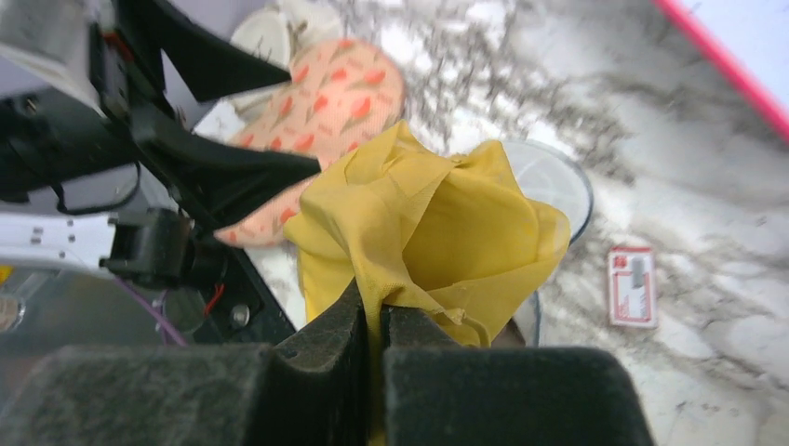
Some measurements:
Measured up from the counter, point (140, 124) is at 31.6 centimeters.
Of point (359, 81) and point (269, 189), point (269, 189) is higher.
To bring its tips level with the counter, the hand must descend 29.1 centimeters.
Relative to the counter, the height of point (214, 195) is 24.9 centimeters.
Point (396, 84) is 3.1 centimeters above the counter.
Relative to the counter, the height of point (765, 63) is 17.0 centimeters.
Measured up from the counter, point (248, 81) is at 22.1 centimeters.
